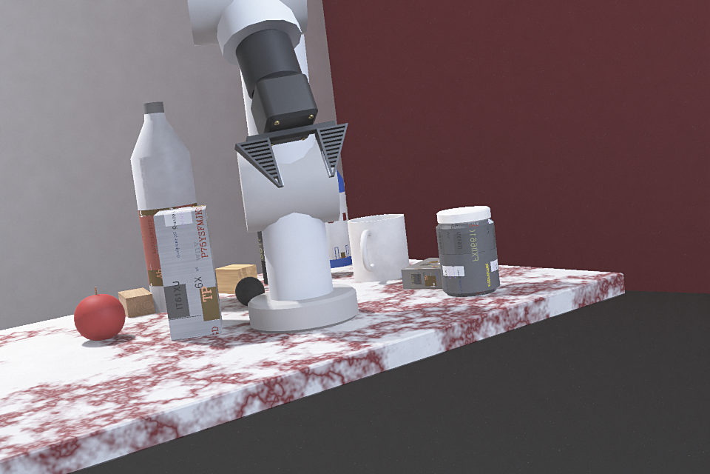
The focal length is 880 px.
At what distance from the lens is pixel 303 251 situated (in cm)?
108.4

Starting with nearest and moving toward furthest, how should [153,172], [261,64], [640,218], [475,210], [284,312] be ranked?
1. [261,64]
2. [284,312]
3. [475,210]
4. [153,172]
5. [640,218]

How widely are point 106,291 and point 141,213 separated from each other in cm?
346.9

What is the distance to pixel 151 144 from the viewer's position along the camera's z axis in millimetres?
1293

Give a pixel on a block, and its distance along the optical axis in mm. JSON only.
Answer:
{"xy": [233, 276], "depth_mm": 1403}

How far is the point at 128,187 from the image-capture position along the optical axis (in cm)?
472.0

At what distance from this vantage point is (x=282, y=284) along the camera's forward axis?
3.582 feet

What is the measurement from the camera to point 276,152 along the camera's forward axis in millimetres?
1062

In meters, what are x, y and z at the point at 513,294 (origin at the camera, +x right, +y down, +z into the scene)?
(0.206, 0.074, 1.140)

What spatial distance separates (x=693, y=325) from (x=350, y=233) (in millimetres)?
2814

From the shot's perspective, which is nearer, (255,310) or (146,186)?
(255,310)

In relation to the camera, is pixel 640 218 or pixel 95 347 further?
pixel 640 218

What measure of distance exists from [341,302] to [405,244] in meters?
0.326

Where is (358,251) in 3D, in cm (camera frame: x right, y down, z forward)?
(0.5, 2.2, 137.1)

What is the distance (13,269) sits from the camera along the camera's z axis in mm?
4260

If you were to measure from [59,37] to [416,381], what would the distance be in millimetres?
2541

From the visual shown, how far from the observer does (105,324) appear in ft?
3.726

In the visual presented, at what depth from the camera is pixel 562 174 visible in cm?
477.5
